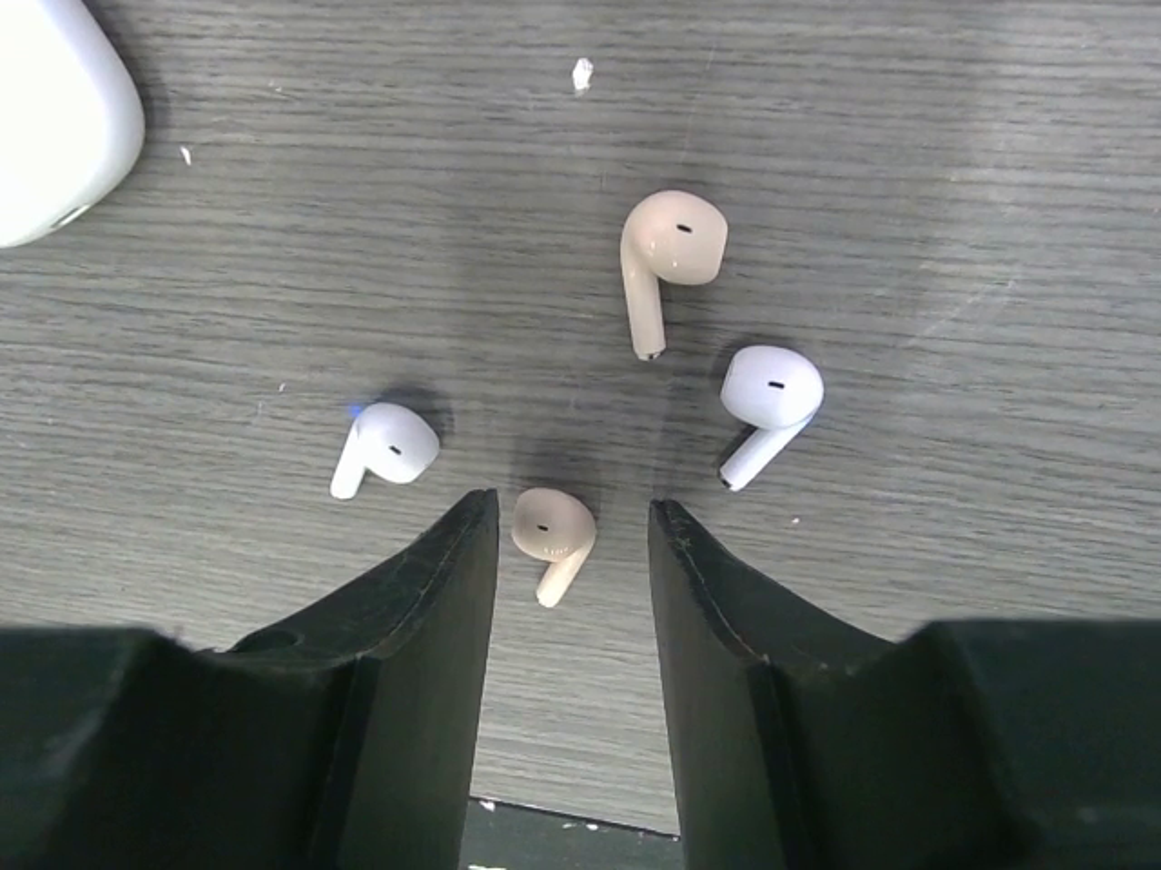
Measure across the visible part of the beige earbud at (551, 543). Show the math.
Physical span: about 1.5 cm
Endpoints: (527, 554), (594, 526)
Span in pixels = sqrt((594 - 527)^2 + (554 - 526)^2) = 73 px
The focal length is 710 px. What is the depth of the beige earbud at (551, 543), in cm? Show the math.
Distance = focal length * physical span / span in pixels = 710 * 1.5 / 73 = 14.6 cm
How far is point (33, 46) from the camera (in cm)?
11.6
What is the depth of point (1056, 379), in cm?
12.9
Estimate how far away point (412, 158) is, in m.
0.13
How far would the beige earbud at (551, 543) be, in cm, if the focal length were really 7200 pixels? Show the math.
Distance = focal length * physical span / span in pixels = 7200 * 1.5 / 73 = 147.9 cm
